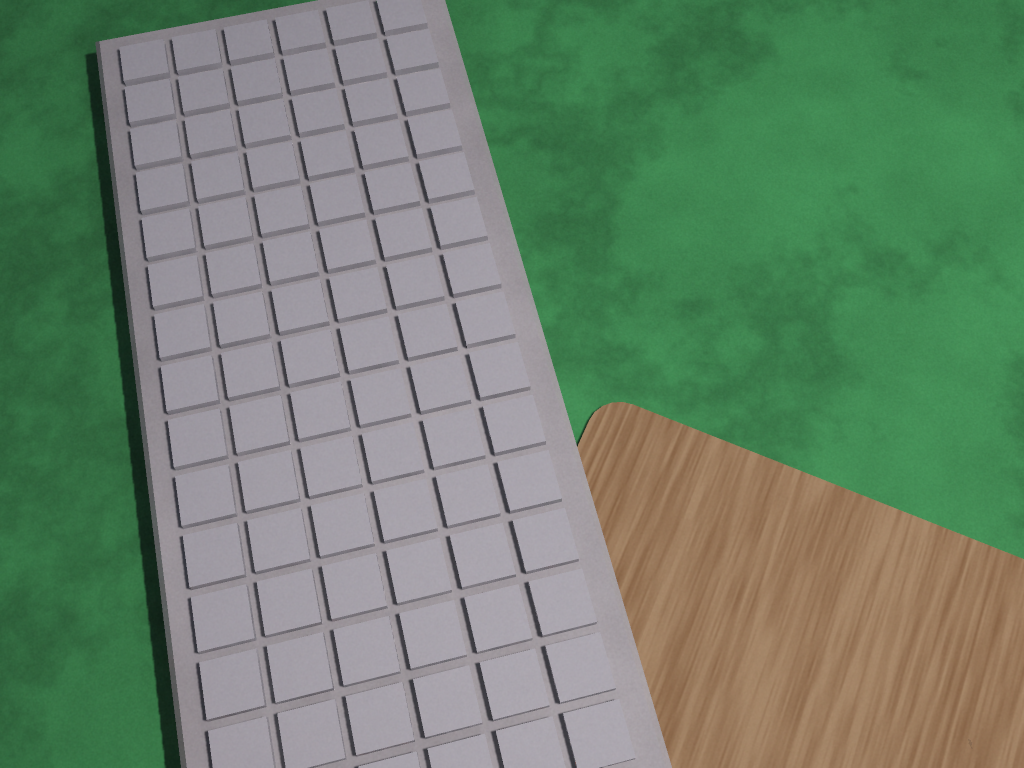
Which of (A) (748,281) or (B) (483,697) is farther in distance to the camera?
(A) (748,281)

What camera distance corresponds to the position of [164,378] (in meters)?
0.350

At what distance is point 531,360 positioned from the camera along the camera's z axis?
0.356 metres

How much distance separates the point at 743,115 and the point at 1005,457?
0.506ft

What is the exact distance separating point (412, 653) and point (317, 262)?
134mm

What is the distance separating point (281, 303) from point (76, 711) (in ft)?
0.449

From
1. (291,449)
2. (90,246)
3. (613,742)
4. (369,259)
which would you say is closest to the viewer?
(613,742)

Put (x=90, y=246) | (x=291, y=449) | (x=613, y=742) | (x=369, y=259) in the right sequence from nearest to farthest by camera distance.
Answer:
(x=613, y=742)
(x=291, y=449)
(x=369, y=259)
(x=90, y=246)

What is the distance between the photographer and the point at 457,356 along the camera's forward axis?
353mm

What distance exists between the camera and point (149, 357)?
356 mm

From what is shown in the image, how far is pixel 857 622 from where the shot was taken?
0.334 meters

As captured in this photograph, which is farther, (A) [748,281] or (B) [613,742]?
(A) [748,281]

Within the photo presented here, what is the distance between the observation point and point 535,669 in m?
0.311

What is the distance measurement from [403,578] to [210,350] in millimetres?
99

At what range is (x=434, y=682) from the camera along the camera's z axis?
0.310 metres

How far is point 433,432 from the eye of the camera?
34.2 cm

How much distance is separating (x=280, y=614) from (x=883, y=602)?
0.179 meters

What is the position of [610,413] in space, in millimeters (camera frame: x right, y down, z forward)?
(32, 10, 363)

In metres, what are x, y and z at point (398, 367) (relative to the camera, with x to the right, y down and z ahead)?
(-0.036, -0.005, 0.354)

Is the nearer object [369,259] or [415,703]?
[415,703]

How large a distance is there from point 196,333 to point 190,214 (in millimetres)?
46

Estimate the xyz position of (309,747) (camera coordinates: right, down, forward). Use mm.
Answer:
(-55, 98, 303)

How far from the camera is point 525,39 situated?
43.2 centimetres
